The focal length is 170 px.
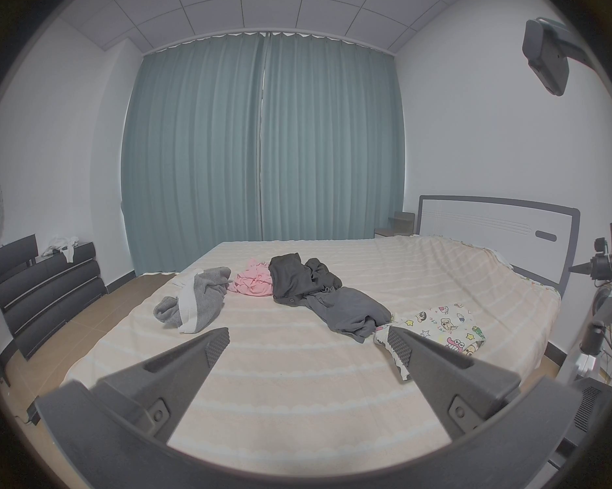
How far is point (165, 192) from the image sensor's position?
136.7cm

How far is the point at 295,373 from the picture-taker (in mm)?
282

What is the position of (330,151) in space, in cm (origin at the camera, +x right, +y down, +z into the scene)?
(25.5, -96.6, 161.8)

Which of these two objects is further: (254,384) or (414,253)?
(414,253)

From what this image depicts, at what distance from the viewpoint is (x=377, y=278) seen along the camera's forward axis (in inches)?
27.87

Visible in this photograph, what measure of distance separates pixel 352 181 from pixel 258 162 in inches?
38.87

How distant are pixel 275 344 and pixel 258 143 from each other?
1.674 metres

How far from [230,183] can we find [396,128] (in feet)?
6.527

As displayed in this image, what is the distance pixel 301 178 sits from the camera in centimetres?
163.9

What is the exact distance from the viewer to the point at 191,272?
66.9cm

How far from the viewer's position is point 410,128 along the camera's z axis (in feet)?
5.107

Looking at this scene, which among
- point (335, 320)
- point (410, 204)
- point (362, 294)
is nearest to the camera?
point (335, 320)

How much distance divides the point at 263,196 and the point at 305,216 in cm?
46.4

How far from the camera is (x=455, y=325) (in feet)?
1.024

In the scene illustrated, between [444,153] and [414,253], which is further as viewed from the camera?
[444,153]

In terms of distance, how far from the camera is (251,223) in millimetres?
1631

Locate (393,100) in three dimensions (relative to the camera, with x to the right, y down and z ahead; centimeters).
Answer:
(107.0, -177.3, 153.9)

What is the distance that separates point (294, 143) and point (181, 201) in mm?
1267

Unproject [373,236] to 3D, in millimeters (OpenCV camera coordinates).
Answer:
(814, -100, 1980)

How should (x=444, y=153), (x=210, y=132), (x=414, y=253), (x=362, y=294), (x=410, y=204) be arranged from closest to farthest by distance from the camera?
(x=362, y=294)
(x=414, y=253)
(x=444, y=153)
(x=210, y=132)
(x=410, y=204)

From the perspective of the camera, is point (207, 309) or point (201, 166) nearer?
point (207, 309)

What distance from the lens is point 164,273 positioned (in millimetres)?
1585

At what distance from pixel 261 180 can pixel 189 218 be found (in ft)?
2.695
